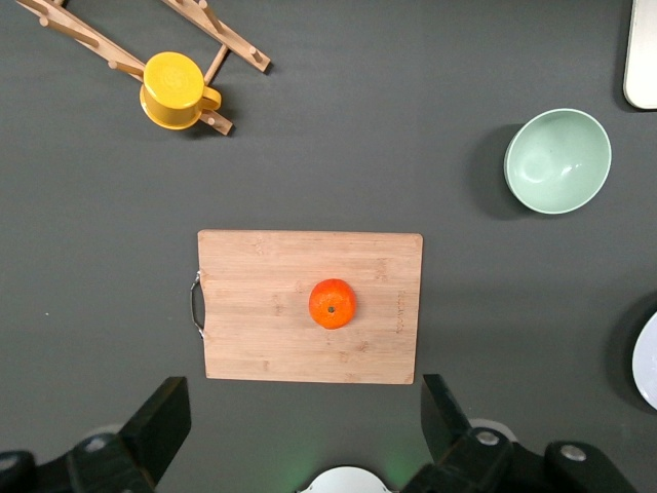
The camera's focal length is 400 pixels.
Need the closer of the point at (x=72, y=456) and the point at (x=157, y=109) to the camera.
point at (x=72, y=456)
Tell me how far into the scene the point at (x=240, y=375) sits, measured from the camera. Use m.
0.636
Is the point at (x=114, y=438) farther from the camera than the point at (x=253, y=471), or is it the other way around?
point at (x=253, y=471)
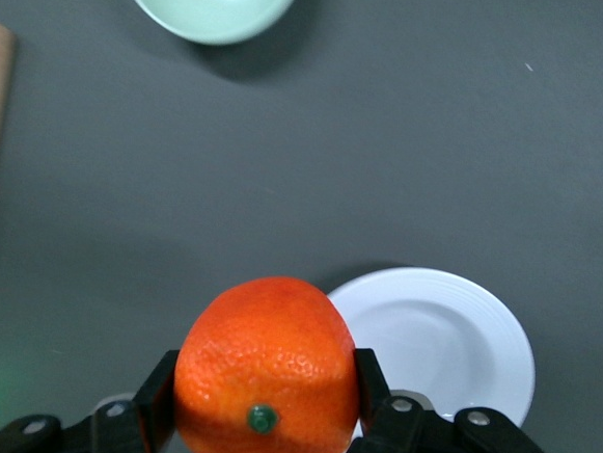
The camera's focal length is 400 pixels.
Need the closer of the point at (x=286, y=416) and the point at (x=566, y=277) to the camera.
point at (x=286, y=416)
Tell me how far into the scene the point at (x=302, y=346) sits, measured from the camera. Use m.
0.127
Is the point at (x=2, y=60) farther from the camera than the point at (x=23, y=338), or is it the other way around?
point at (x=23, y=338)
